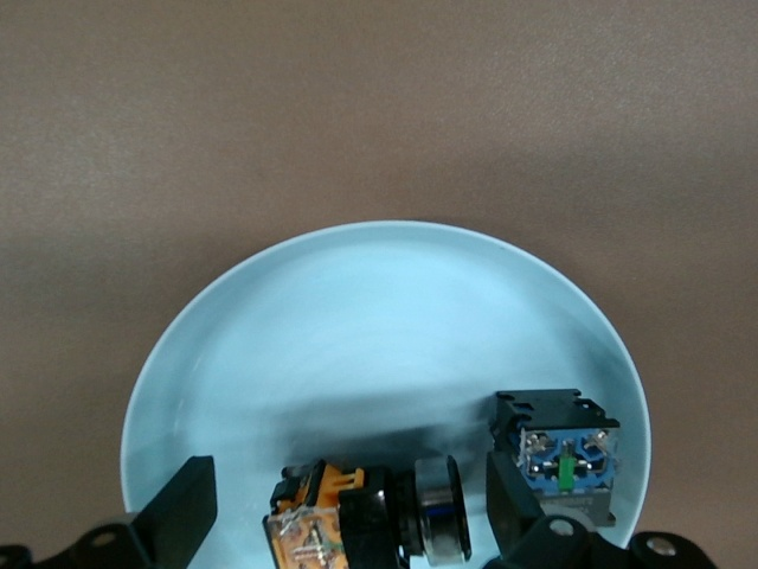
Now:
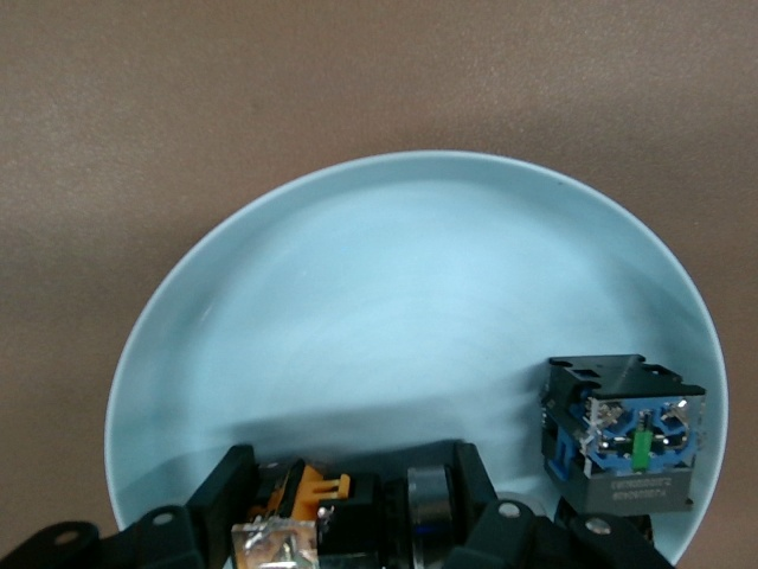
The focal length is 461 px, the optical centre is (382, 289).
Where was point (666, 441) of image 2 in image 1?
[589, 465]
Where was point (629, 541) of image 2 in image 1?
on the gripper
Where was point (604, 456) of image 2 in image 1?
[534, 479]
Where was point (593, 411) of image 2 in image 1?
[523, 441]
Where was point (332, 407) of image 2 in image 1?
[316, 421]
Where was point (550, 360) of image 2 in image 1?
[497, 394]
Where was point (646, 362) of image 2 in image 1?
[580, 396]
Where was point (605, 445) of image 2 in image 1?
[536, 468]
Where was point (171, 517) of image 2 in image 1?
on the gripper
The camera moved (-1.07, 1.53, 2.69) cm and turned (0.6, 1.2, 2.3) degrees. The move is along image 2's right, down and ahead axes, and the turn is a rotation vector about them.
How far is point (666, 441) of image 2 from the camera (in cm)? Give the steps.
In image 1: (589, 465)
Lens distortion: small
Without the rotation = (589, 465) rotated by (-0.6, -1.2, -2.3) degrees = (585, 461)
Disparity in x = 585 − 666 = -81 px
Pixels from centre = 585 − 382 = 203 px
Depth = (focal length × move right − pixels from centre × move ahead) / disparity = (461 × (-1.07) − 203 × 2.69) / (-81) = (-493.27 − 546.07) / (-81) = -1039.34 / (-81) = 12.8 cm
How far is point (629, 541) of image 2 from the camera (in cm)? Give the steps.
In image 1: it moves with the camera, so can't triangulate
Depth ≈ 9.7 cm
